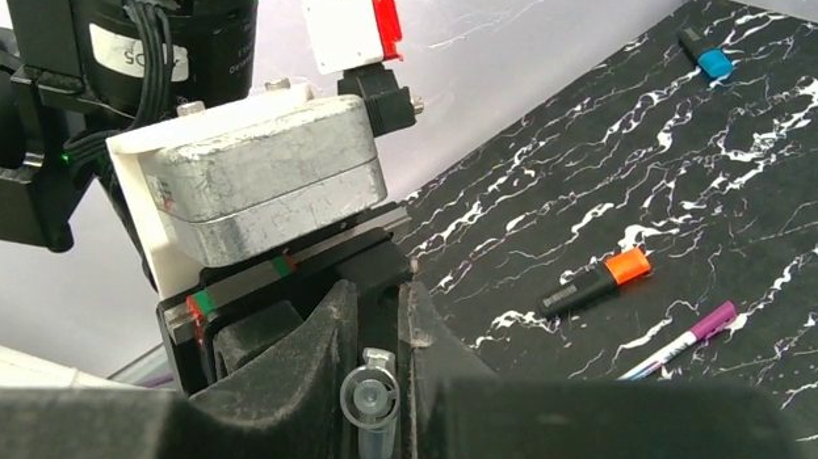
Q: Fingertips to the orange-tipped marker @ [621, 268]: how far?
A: about 42.0 centimetres
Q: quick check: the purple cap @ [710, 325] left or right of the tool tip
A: right
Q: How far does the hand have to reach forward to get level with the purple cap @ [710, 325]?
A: about 14.6 centimetres
